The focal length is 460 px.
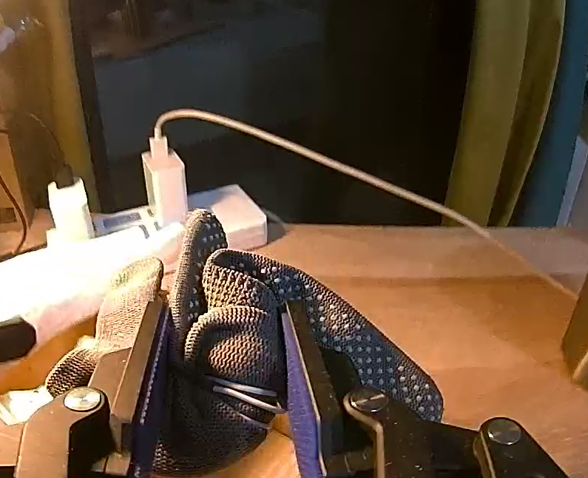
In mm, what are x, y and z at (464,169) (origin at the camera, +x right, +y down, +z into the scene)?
(329, -126, 824)

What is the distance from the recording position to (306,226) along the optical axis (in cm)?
42.9

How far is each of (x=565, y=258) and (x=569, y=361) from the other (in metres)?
0.14

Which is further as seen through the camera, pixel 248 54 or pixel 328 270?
pixel 248 54

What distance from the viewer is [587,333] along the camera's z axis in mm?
259

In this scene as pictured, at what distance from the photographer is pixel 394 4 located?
71.4 centimetres

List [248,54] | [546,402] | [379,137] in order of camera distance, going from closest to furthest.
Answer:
[546,402], [248,54], [379,137]

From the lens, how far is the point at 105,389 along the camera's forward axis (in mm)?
82

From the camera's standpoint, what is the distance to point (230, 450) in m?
0.11

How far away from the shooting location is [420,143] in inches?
33.96

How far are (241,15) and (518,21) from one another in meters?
0.47

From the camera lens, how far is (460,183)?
0.85 m

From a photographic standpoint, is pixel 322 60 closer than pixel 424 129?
Yes

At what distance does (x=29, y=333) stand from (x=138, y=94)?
0.52m

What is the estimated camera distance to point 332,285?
0.36 m

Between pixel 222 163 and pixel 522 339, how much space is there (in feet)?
1.71

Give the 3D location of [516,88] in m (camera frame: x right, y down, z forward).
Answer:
(0.409, -0.254, 0.718)
